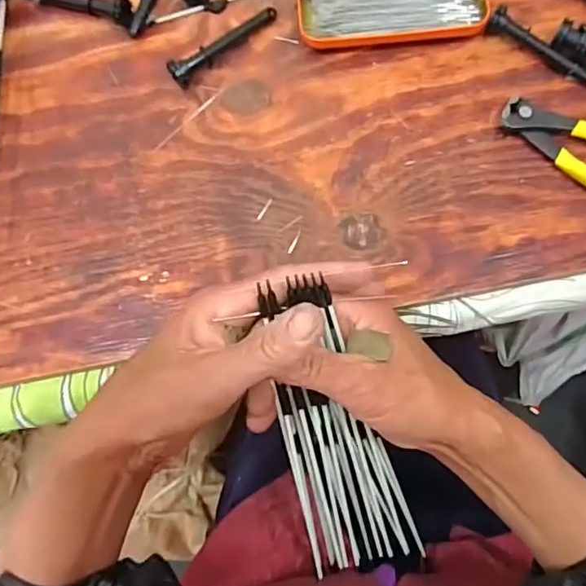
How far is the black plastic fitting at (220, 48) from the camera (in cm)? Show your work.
Endpoints: (173, 80), (272, 7)
Actual size ≈ 9.3 cm
Size in the image = sqrt((272 - 173)^2 + (80 - 7)^2) = 123 px
Focal length ≈ 560 px
Distance from the camera = focal length * actual size / size in the image = 560 * 9.3 / 123 = 42.3 cm
